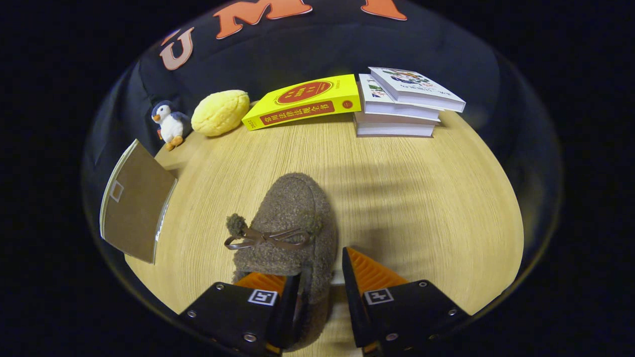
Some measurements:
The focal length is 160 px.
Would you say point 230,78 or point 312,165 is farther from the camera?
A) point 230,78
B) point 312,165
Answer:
A
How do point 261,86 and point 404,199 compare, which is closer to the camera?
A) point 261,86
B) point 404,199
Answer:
B
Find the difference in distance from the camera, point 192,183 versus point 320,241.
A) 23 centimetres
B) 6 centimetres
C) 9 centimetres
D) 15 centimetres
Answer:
D
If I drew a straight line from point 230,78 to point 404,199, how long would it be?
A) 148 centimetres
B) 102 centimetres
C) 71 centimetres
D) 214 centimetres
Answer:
C
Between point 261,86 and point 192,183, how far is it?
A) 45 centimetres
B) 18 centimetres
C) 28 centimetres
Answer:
A
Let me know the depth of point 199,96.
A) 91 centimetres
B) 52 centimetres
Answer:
B
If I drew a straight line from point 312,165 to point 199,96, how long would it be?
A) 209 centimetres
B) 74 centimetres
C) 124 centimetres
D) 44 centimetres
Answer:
B
